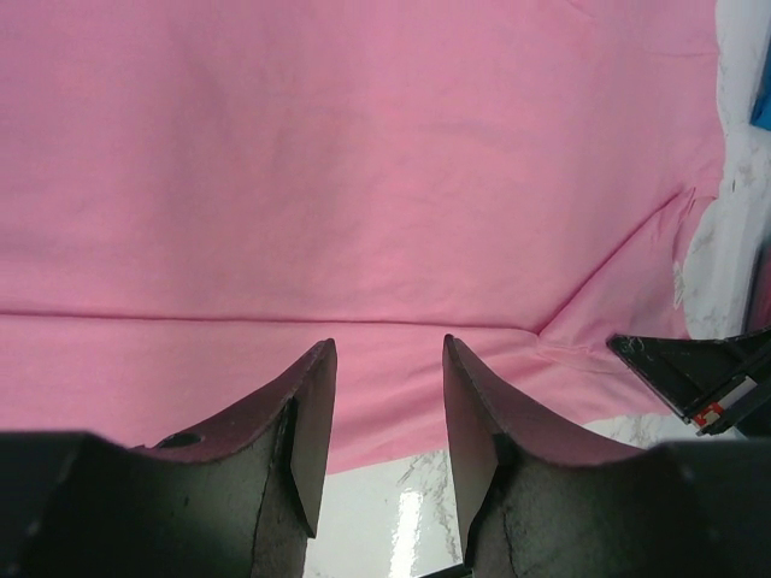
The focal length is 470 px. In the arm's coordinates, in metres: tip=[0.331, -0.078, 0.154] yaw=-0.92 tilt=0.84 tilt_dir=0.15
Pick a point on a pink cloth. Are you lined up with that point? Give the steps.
Pink cloth: pixel (245, 181)
Spot straight below the gripper: (271, 286)
Error right in the image ≈ -0.013 m
Error up in the image ≈ 0.060 m
Image right, in the arm's axes = (cos(yaw), sin(yaw)) = (cos(-0.92), sin(-0.92)) = (0.606, -0.796)
Image up, in the arm's axes = (-sin(yaw), cos(yaw)) = (0.796, 0.606)
Move = error right × image right + error up × image up = -0.013 × (0.606, -0.796) + 0.060 × (0.796, 0.606) = (0.040, 0.047) m
Target = tip + move = (0.331, -0.078) + (0.040, 0.047) = (0.371, -0.031) m
Length of the move = √(0.040² + 0.047²) = 0.062 m
Lined up (within 0.02 m)? 0.062 ≥ 0.02, so no
